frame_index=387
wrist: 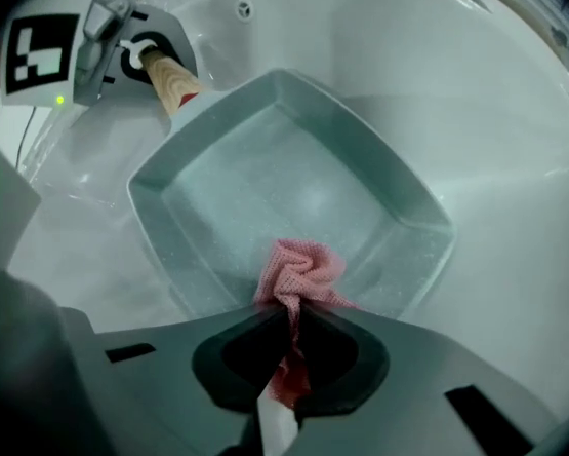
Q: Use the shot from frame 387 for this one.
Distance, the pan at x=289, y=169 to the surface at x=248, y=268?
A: 3.4 in
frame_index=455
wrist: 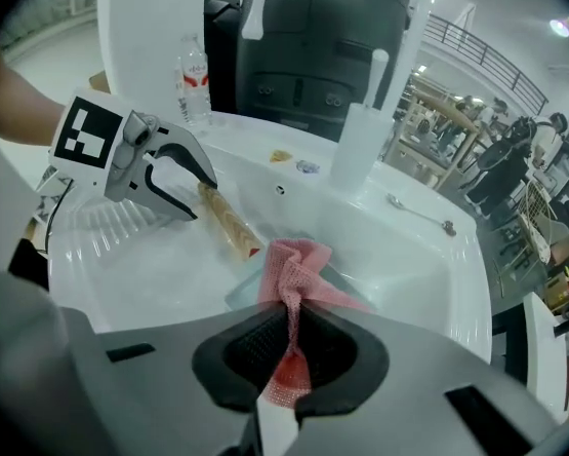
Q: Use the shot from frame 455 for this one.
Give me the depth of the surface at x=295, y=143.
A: 10.9 in
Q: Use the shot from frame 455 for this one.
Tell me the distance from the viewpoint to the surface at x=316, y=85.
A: 14.6 in
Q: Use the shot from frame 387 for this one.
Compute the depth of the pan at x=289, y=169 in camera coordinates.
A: 4.8 in
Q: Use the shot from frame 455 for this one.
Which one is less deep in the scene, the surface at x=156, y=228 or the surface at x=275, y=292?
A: The surface at x=275, y=292
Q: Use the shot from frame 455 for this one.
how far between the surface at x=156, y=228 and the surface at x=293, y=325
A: 14.3 in
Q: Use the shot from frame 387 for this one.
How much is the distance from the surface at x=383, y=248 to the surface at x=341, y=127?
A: 4.2 in
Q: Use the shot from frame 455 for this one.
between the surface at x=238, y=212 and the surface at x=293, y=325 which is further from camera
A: The surface at x=238, y=212
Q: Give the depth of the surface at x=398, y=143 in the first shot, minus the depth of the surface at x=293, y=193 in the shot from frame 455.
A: -6.1 in
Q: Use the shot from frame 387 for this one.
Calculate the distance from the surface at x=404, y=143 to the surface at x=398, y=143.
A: 0.2 in
